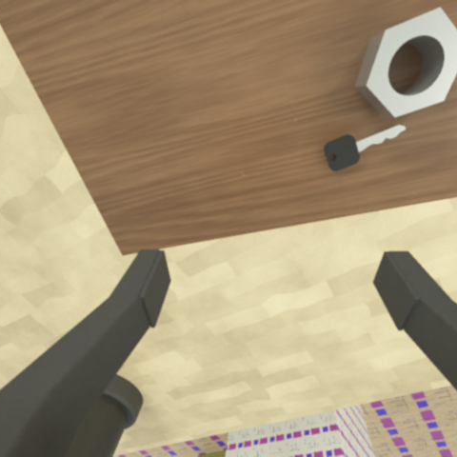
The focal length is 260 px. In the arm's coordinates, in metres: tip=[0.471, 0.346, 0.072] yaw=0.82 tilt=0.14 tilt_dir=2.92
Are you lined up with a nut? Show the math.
Nut: at (435, 64)
Going straight down, the gripper lands at: (272, 207)
Gap right in the image ≈ 0.075 m
Gap up in the image ≈ 0.084 m
Image right, in the arm's axes = (cos(yaw), sin(yaw)) = (cos(0.82), sin(0.82)) = (0.682, 0.731)
Image up, in the arm's axes = (-sin(yaw), cos(yaw)) = (-0.731, 0.682)
Move = gap right × image right + gap up × image up = 0.075 × (0.682, 0.731) + 0.084 × (-0.731, 0.682) = (-0.010, 0.112) m
New position = tip + move = (0.471, 0.346) + (-0.010, 0.112) = (0.461, 0.458) m
Length of the move = √((-0.010)² + 0.112²) = 0.112 m
Lined up (within 0.02 m)? 0.112 ≥ 0.02, so no
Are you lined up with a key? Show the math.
Key: at (352, 148)
Going straight down, the gripper lands at: (272, 207)
Gap right in the image ≈ 0.046 m
Gap up in the image ≈ 0.042 m
Image right, in the arm's axes = (cos(yaw), sin(yaw)) = (cos(0.82), sin(0.82)) = (0.682, 0.731)
Image up, in the arm's axes = (-sin(yaw), cos(yaw)) = (-0.731, 0.682)
Move = gap right × image right + gap up × image up = 0.046 × (0.682, 0.731) + 0.042 × (-0.731, 0.682) = (0.001, 0.062) m
New position = tip + move = (0.471, 0.346) + (0.001, 0.062) = (0.472, 0.408) m
Length of the move = √(0.001² + 0.062²) = 0.062 m
Lined up (within 0.02 m)? 0.062 ≥ 0.02, so no
